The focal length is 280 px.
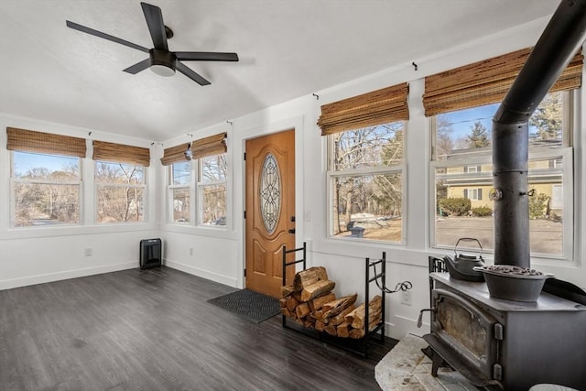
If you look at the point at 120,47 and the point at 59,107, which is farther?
the point at 59,107

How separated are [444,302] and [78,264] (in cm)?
536

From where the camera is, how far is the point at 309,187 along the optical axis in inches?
124

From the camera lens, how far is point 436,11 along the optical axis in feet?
6.54

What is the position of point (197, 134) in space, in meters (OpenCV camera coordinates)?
(-1.65, -1.06, 4.76)

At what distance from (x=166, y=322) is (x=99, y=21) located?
3038 mm

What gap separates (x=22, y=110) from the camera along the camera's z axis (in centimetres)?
399

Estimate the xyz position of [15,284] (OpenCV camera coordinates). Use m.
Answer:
(-4.06, 1.30, 4.03)

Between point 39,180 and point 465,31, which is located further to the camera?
point 39,180

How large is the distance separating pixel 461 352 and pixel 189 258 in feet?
14.0

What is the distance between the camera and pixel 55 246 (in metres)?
4.37

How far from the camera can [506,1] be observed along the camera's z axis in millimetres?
1835

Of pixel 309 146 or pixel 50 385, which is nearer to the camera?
pixel 50 385

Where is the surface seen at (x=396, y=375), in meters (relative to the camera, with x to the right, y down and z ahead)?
(0.67, 1.18, 1.80)

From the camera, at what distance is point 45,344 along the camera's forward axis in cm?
241

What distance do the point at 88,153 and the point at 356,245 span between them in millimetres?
4767

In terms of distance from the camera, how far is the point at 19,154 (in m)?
4.19

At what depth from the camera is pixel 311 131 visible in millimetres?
3156

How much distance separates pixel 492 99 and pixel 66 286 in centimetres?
564

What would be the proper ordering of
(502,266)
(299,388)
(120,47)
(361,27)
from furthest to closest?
(120,47)
(361,27)
(299,388)
(502,266)

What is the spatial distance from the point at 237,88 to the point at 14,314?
359 cm

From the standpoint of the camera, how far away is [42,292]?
381cm

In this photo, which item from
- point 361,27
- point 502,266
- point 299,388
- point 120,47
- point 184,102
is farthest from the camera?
point 184,102
